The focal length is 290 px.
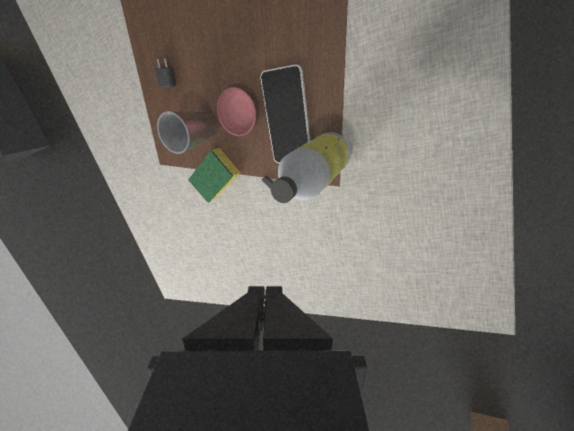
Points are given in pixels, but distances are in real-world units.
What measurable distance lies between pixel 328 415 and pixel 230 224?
61.6 cm

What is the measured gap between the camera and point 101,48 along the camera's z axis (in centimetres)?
62.9

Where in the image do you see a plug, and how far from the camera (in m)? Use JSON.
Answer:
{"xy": [267, 181], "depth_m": 0.576}

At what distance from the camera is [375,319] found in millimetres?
615

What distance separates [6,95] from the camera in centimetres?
200.9

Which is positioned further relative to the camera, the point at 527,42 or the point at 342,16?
the point at 527,42

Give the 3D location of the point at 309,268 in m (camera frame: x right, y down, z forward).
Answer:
(0.050, 0.115, 0.634)

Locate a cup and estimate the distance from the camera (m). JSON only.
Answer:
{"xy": [194, 125], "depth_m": 0.509}

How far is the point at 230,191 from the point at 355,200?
278 millimetres

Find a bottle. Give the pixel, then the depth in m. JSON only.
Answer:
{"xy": [310, 168], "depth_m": 0.367}

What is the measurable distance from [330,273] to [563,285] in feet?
3.529

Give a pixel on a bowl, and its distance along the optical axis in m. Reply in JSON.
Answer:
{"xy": [236, 111], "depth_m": 0.544}

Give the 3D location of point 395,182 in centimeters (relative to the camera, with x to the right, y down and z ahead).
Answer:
(17.9, -5.4, 47.7)

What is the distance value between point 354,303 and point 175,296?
0.594 m

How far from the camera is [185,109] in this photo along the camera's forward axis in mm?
599

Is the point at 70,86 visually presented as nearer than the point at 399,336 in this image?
Yes

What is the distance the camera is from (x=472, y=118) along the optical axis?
397mm

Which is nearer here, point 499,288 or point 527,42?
point 499,288

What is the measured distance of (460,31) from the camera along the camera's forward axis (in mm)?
365

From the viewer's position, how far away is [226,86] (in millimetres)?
536

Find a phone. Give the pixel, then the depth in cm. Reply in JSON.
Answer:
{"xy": [285, 109], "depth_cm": 49.6}

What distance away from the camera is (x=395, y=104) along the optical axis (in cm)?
43.0

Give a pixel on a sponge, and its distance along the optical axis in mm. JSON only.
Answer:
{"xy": [213, 174], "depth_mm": 598}
